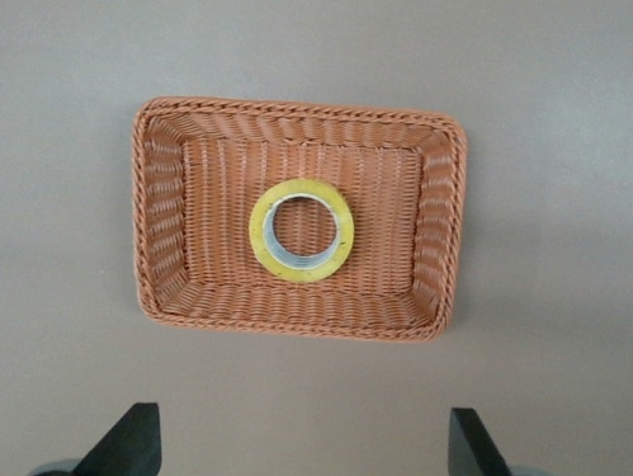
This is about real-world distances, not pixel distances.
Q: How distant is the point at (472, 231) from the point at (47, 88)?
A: 518 mm
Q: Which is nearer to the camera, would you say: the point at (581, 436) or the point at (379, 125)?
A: The point at (379, 125)
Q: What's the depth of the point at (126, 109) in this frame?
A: 574 mm
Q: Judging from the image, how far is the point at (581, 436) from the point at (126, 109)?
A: 689 mm
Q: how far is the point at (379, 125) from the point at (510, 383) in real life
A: 361 mm
